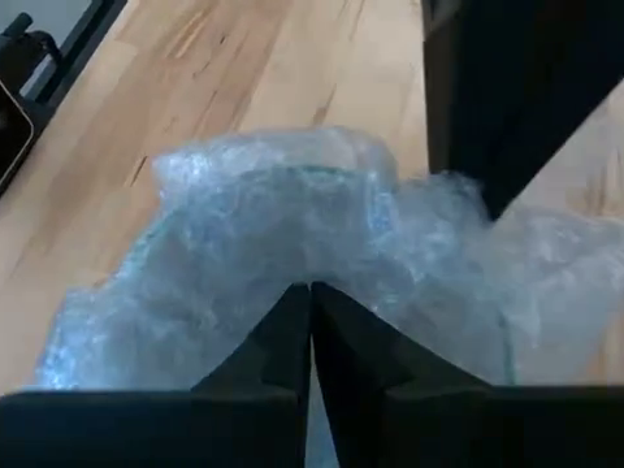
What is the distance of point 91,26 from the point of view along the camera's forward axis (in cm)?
24.5

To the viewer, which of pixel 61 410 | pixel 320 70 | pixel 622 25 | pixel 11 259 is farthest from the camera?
pixel 320 70

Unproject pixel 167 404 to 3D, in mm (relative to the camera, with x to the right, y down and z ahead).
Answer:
(-12, 14, 33)

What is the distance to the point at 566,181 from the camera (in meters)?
0.267

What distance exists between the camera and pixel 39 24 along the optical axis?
0.781 ft

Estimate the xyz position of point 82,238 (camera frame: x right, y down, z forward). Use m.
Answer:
(-0.111, 0.002, 0.194)

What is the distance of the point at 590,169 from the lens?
0.274 m

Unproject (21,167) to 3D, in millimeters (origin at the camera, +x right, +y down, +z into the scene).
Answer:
(-148, -34, 202)

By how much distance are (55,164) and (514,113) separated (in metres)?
0.213

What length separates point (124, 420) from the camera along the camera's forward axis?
0.032 m

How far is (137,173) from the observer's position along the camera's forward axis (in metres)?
0.213

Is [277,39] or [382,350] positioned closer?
[382,350]

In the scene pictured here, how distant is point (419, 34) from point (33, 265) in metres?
0.276

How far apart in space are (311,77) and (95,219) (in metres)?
0.152

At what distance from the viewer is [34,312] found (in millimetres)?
177

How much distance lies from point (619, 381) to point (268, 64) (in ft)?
0.826

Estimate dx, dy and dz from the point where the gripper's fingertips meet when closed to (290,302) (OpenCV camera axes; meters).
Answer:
(-0.005, -0.004, -0.017)

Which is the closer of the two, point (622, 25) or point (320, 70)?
point (622, 25)

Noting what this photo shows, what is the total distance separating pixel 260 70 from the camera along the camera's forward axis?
0.844 feet

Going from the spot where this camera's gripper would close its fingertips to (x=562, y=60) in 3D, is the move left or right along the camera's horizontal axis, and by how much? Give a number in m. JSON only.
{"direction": "right", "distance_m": 0.038}

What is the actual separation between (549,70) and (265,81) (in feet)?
0.679

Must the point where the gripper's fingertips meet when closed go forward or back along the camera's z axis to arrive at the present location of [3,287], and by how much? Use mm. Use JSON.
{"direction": "forward", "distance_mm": 68}

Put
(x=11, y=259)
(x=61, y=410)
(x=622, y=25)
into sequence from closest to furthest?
(x=61, y=410) → (x=622, y=25) → (x=11, y=259)

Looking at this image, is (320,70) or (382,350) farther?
(320,70)

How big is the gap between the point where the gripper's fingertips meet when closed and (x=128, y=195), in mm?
141

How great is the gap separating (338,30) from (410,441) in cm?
28.1

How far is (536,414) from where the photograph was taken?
1.44 inches
